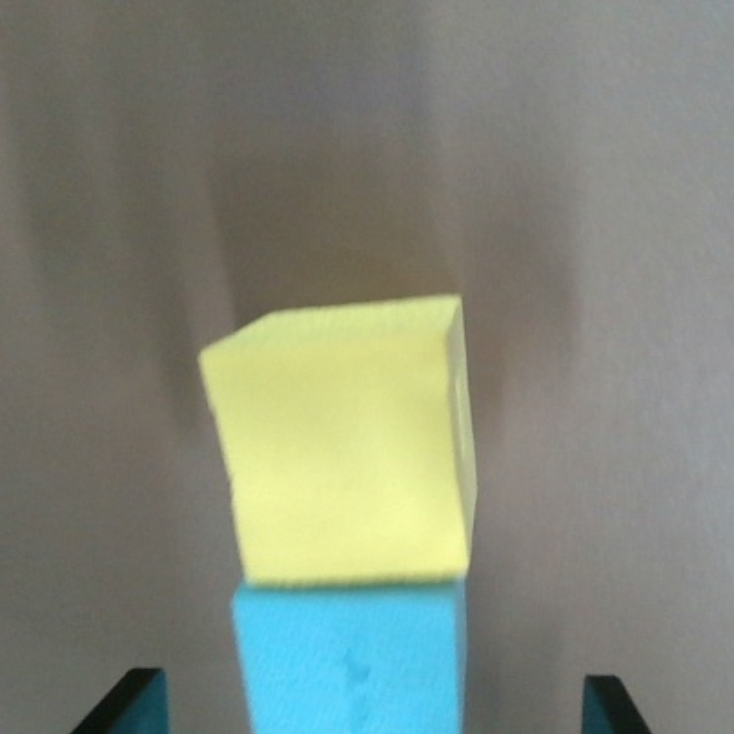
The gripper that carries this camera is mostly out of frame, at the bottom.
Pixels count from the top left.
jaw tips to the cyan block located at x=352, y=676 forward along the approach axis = 2.1 centimeters
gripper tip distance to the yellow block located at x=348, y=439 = 6.4 centimeters
